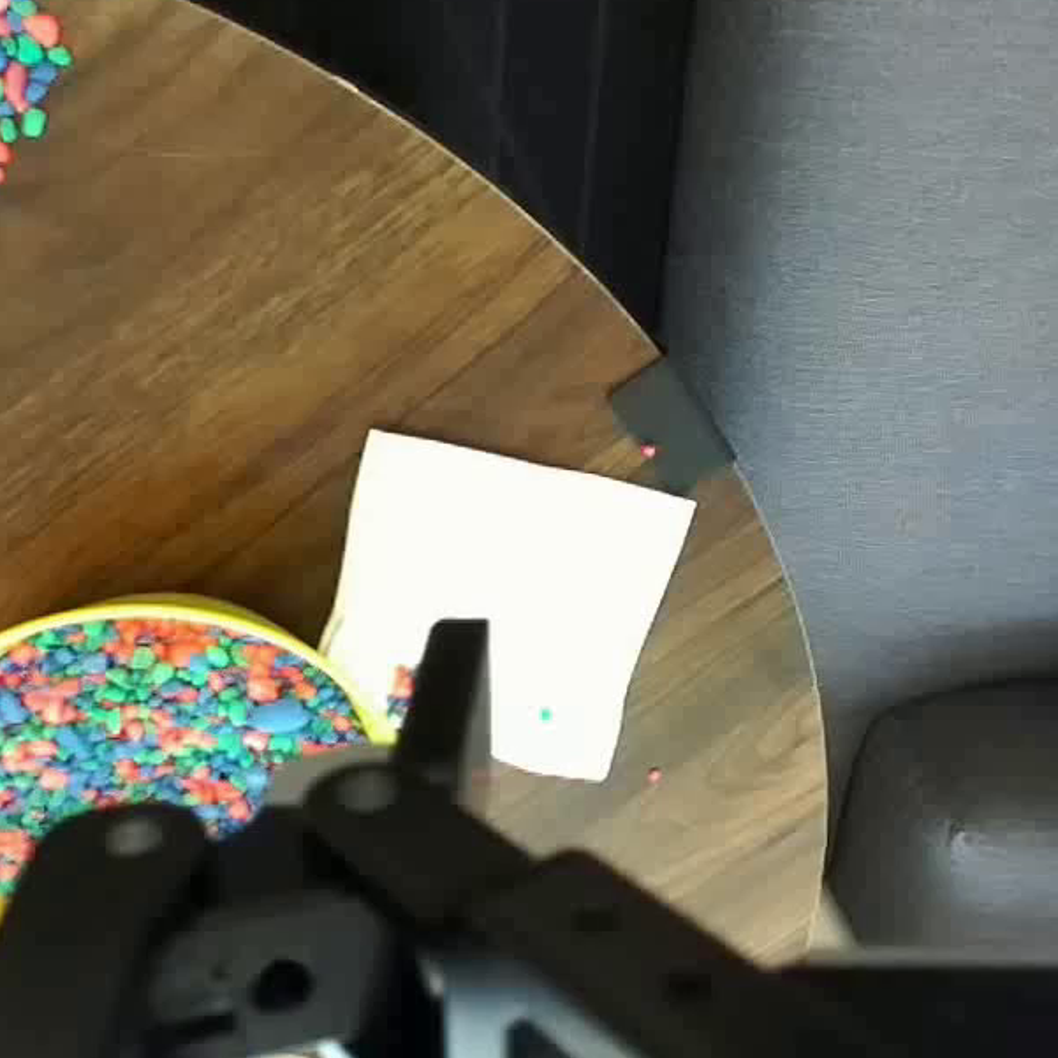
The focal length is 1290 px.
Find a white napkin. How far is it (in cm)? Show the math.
Position in the image: (509, 543)
Endpoints: (344, 568), (643, 643)
Size in pixels = sqrt((643 - 344)**2 + (643 - 568)**2) = 308 px
Real size ~ 11.7 cm
Distance from the camera = focal length * real size / size in pixels = 1290 * 11.7 / 308 = 49.0 cm
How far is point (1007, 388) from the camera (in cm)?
119.2
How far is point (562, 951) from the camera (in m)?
0.088
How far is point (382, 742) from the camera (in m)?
0.456
